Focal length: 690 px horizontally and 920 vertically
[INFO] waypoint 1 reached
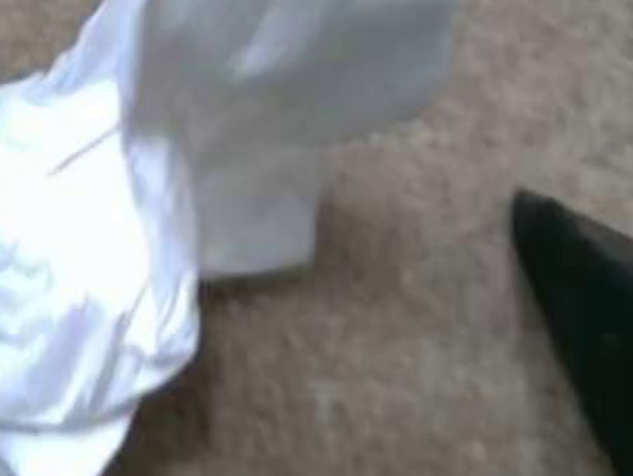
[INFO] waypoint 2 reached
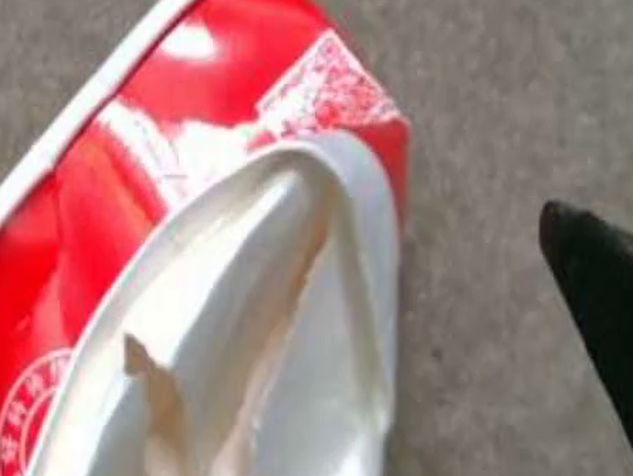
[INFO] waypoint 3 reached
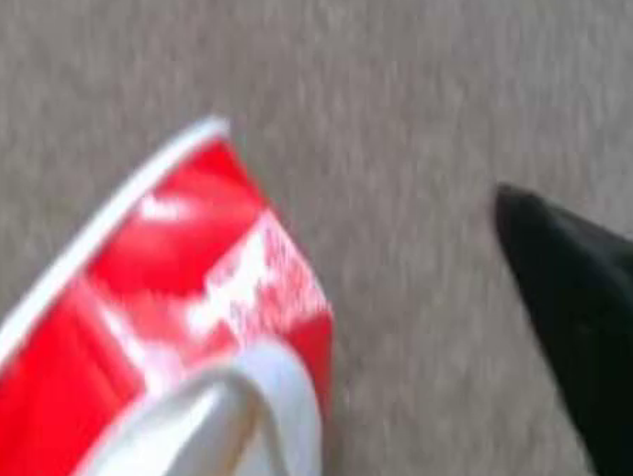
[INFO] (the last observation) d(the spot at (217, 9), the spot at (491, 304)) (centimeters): 11.3
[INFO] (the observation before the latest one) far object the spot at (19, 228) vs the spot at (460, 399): spot at (460, 399)
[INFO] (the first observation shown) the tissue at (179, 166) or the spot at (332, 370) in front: tissue at (179, 166)
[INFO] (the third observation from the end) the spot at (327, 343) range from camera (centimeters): 13.0
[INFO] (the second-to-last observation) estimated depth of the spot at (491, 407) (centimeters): 18.6
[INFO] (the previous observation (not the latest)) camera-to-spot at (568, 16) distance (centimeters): 21.0
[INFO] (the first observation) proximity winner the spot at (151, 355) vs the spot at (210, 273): spot at (151, 355)
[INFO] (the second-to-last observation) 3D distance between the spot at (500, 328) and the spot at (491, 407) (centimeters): 1.5
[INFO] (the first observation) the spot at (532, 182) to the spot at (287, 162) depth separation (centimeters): 3.1
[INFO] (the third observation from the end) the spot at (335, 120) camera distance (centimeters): 10.4
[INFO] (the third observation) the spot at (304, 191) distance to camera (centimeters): 22.6
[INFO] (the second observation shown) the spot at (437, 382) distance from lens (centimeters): 18.5
